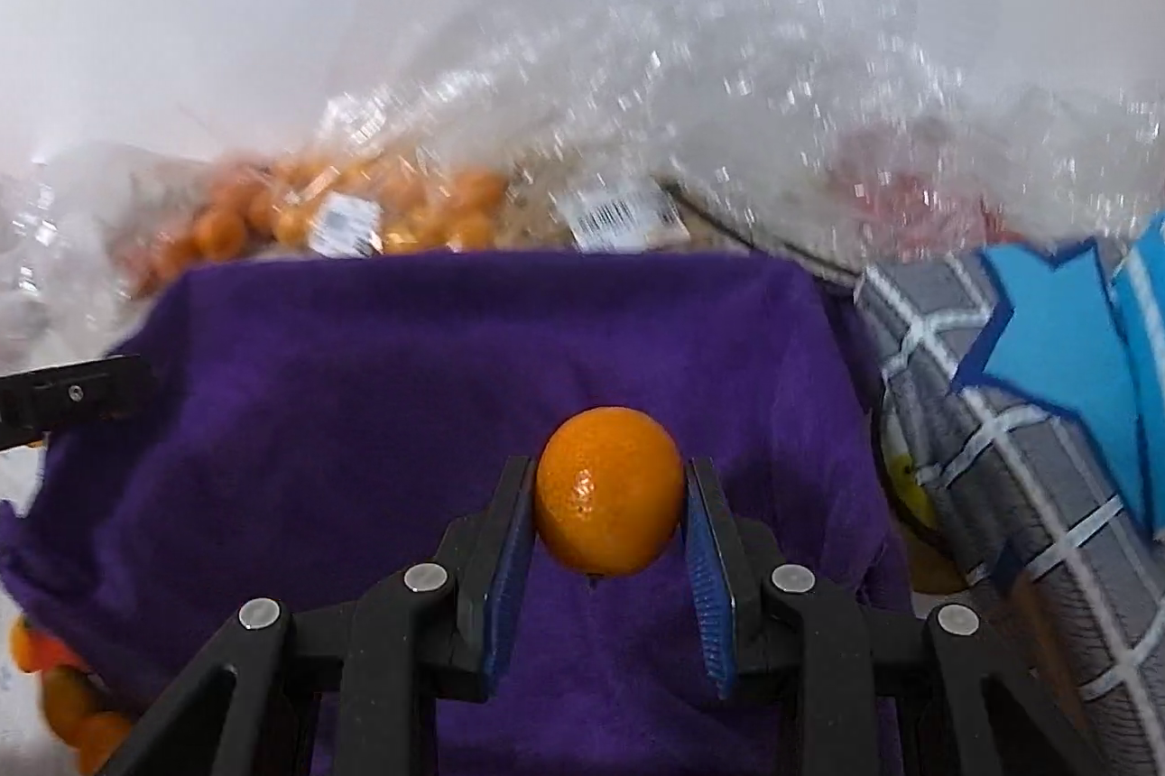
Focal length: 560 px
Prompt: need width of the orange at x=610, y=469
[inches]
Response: 1.2 in

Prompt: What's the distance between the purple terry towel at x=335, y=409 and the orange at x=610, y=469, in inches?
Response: 6.4 in

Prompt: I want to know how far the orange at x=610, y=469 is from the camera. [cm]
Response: 10.4 cm

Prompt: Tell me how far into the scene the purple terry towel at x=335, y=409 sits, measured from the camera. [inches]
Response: 8.6 in

